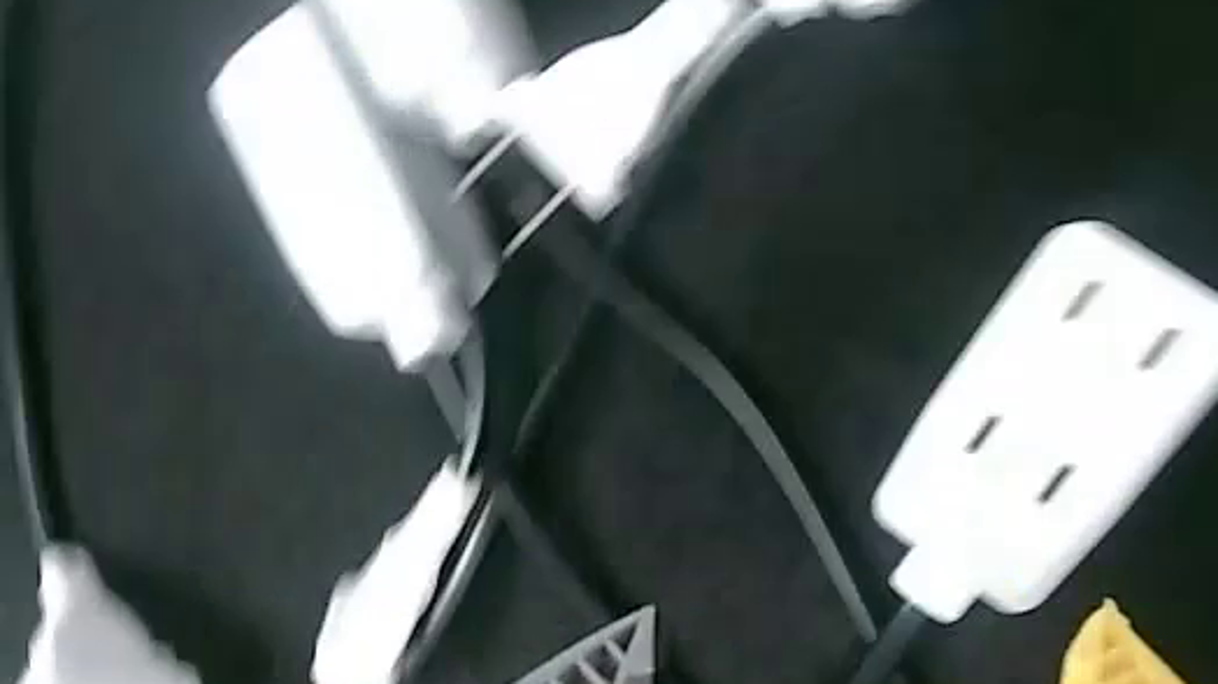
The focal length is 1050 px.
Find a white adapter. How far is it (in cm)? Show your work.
Location: (1102, 352)
Opposite edges: (921, 606), (1172, 265)
Size in pixels = √((1172 − 921)² + (606 − 265)²) = 423 px
True size ≈ 6.0 cm
Depth = focal length × true size ÷ size in pixels = 1050 × 6.0 ÷ 423 = 14.9 cm
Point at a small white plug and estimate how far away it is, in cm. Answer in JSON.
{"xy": [375, 608], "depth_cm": 19.0}
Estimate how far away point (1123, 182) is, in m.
0.17
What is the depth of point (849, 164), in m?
0.18
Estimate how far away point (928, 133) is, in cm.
17.5
